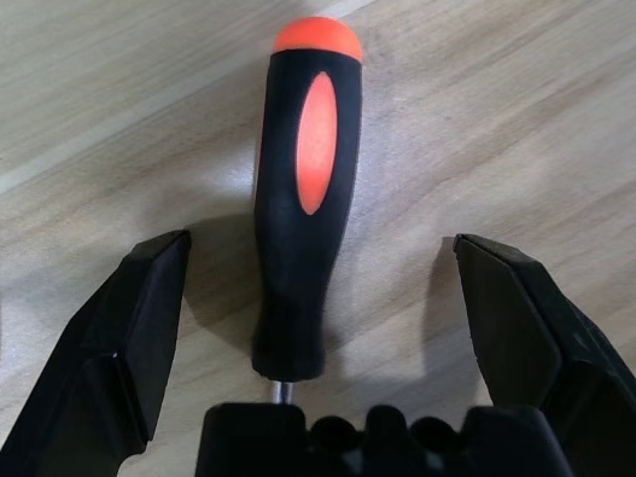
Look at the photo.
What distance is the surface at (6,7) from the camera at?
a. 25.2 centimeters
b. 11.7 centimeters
b.
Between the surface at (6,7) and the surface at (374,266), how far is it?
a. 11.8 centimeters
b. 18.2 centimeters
a.
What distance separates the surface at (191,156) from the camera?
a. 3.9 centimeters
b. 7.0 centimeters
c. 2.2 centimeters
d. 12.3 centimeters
d.
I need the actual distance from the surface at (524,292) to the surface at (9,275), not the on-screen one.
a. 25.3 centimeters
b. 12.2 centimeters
b.
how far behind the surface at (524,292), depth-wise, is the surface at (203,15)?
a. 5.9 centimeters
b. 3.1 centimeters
b.
